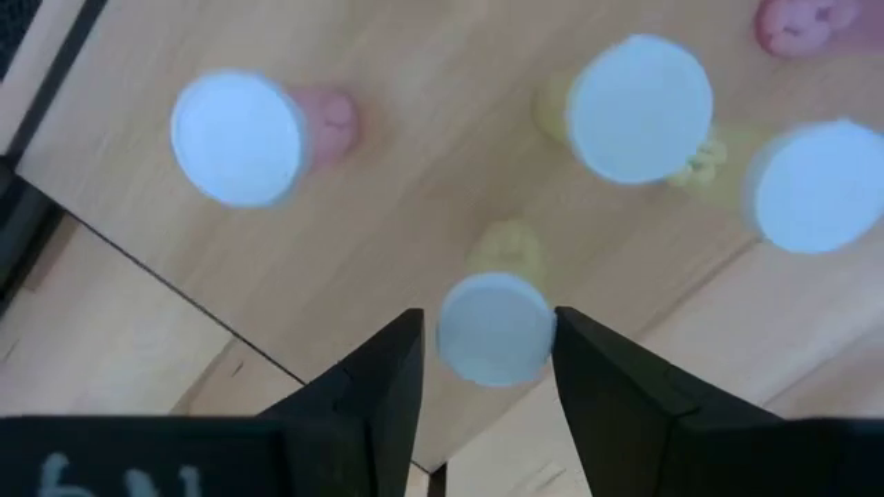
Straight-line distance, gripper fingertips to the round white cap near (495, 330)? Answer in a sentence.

Measured at the fingertips, my distance to the round white cap near (495, 330) is 14mm.

